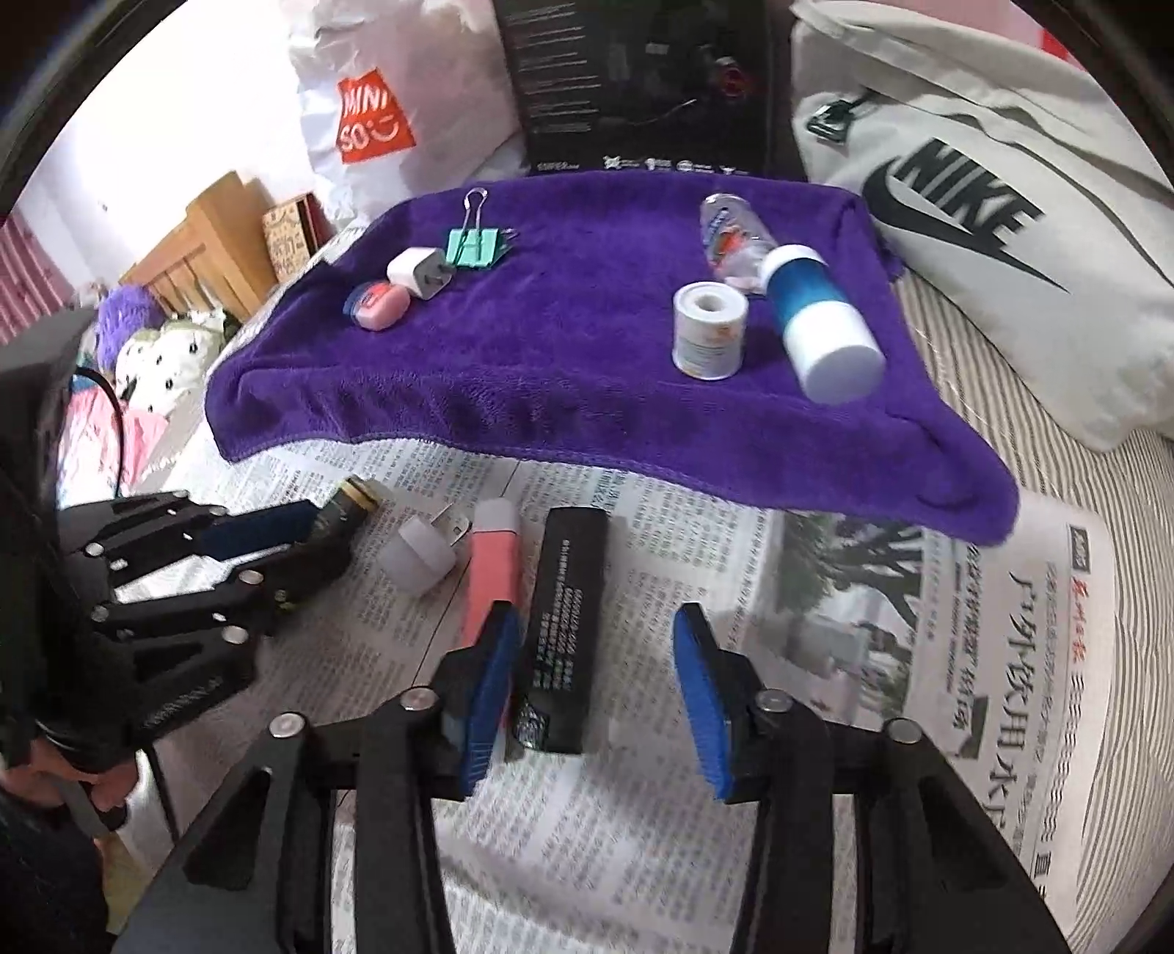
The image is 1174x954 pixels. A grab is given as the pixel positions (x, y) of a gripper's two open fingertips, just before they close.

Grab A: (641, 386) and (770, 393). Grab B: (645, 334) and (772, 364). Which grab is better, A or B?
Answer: B

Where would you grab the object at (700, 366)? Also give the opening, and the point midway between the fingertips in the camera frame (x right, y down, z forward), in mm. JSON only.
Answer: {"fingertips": [[649, 340], [768, 350]], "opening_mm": 51, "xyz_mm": [47, -65, 178]}

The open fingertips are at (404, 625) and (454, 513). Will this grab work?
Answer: Yes

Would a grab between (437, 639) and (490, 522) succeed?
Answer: No

